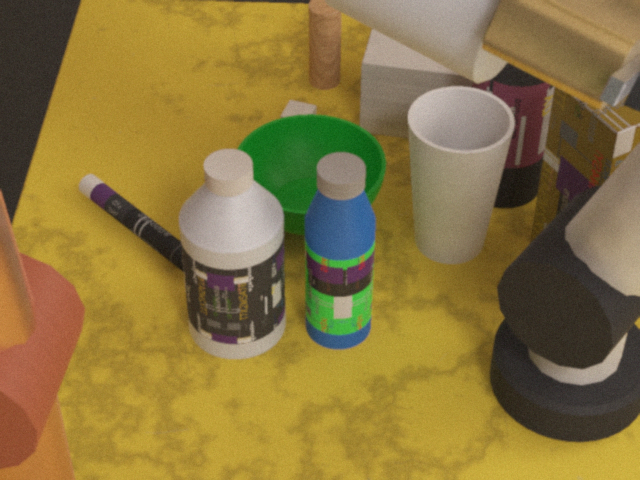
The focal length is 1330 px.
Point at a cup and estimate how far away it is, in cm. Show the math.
Position in the image: (456, 176)
Edges: (461, 87), (461, 262)
Apparent size = 262 - 87 = 175 px
True size ~ 12.7 cm
Distance = focal length * true size / apparent size = 1330 * 12.7 / 175 = 96.5 cm
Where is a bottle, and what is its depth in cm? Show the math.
Position in the image: (233, 260)
Edges: (182, 255), (283, 252)
Apparent size = sqrt((283 - 182)**2 + (255 - 252)**2) = 101 px
True size ~ 6.5 cm
Distance = focal length * true size / apparent size = 1330 * 6.5 / 101 = 85.6 cm
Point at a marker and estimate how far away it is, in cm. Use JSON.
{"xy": [133, 219], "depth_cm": 97.1}
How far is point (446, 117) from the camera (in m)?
0.94
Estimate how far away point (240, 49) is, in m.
1.15
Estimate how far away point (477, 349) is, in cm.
90.1
